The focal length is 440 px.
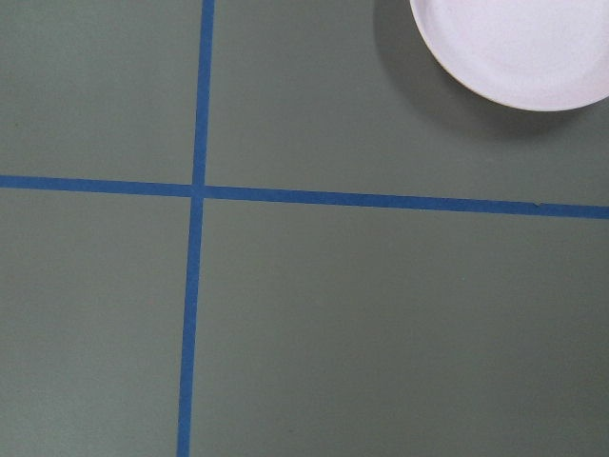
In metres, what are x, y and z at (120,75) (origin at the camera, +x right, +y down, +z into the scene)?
(-0.149, -0.125, 0.357)

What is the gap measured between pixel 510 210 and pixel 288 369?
0.212 metres

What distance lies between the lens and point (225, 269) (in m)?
0.350

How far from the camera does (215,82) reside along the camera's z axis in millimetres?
353

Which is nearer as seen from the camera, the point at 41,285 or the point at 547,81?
the point at 547,81

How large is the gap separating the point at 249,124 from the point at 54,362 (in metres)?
0.248

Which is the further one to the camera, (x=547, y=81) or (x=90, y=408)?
(x=90, y=408)

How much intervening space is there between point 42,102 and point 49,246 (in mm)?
118

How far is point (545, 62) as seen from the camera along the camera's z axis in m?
0.331

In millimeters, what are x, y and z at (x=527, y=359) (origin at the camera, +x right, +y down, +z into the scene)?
(171, 99, 338)

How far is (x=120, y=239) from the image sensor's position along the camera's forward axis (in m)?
0.354

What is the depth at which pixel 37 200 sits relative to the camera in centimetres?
35.8

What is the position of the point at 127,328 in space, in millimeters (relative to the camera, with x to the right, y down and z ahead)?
(-142, 79, 353)

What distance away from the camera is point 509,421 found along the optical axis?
1.109 feet

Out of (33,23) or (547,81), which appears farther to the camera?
(33,23)

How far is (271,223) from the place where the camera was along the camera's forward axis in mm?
349

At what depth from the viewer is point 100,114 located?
1.172 ft

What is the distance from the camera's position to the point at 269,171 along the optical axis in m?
0.350

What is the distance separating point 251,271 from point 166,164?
0.110 meters

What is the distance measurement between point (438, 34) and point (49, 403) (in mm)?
423

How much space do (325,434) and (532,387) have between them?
163mm
